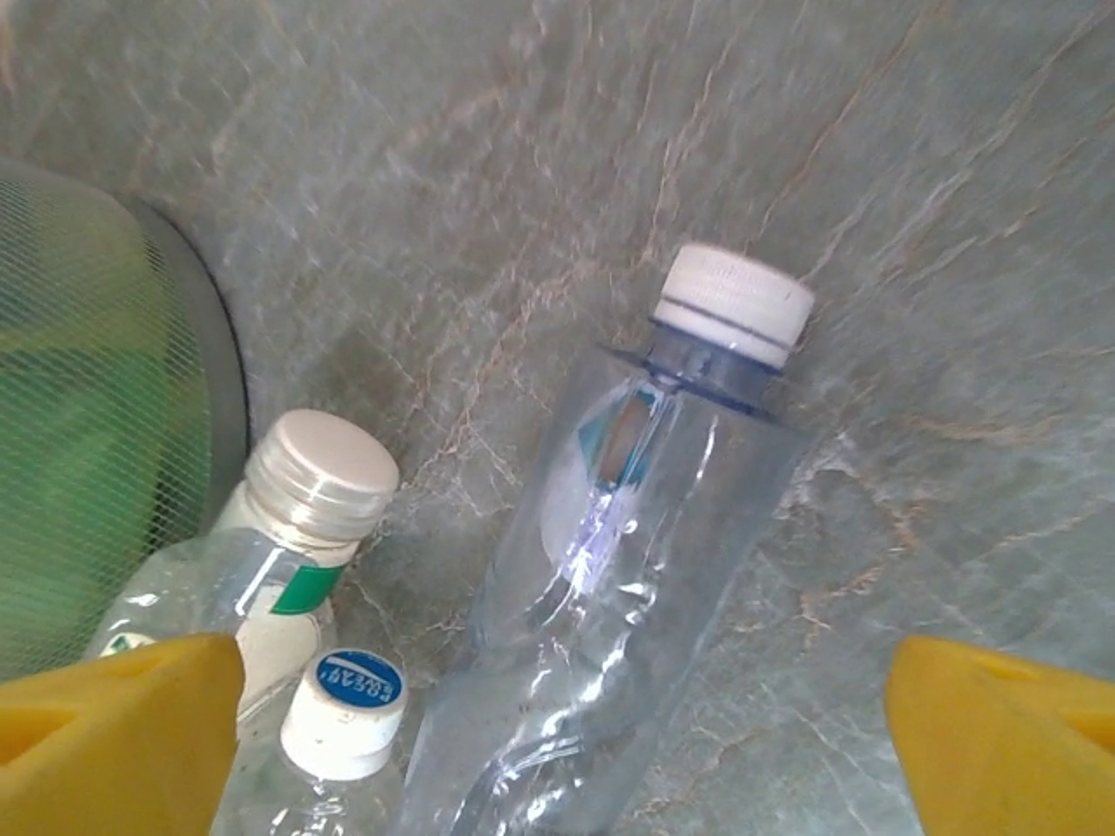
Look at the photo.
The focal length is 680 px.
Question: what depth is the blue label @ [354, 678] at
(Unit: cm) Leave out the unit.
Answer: 18.8

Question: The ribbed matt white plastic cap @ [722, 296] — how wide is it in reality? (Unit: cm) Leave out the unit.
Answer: 1.8

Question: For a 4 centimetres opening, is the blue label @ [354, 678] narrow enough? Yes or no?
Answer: yes

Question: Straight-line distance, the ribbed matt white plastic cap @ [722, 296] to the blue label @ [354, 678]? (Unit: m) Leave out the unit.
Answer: 0.142

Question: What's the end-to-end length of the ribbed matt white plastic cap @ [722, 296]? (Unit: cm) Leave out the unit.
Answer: 3.0

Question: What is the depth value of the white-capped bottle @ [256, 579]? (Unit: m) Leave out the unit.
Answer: 0.195

